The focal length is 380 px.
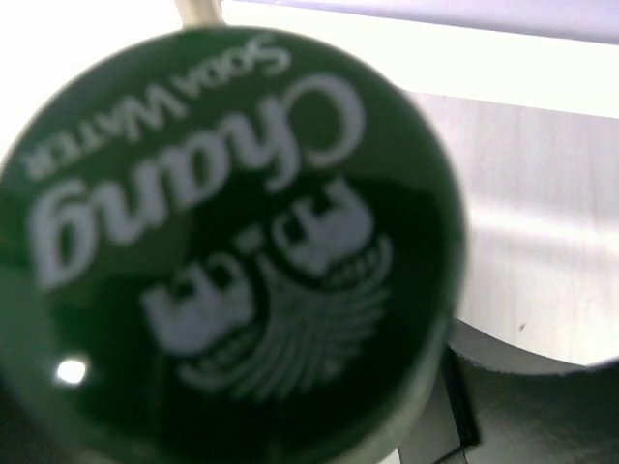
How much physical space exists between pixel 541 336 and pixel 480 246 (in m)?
0.05

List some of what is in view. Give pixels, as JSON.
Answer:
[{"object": "soda bottle", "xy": [232, 251]}]

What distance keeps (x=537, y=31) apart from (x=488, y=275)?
0.27m

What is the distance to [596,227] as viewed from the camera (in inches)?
7.66

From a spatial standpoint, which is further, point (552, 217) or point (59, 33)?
point (59, 33)

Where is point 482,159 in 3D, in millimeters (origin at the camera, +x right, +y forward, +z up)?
(98, 211, 42)

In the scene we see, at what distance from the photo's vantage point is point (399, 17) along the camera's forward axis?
343 mm

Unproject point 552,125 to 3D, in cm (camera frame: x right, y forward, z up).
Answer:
(14.3, 21.9, 6.4)

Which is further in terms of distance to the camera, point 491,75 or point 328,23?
point 328,23

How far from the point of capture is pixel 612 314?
0.584 feet

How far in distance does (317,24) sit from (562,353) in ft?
1.05

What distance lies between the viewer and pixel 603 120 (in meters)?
0.22

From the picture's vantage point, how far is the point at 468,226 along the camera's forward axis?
0.20m

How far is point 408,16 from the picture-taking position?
1.117 ft

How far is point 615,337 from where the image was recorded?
174 mm

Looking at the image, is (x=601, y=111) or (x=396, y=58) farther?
(x=396, y=58)

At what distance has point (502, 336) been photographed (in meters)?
0.18

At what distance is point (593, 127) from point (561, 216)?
0.07m
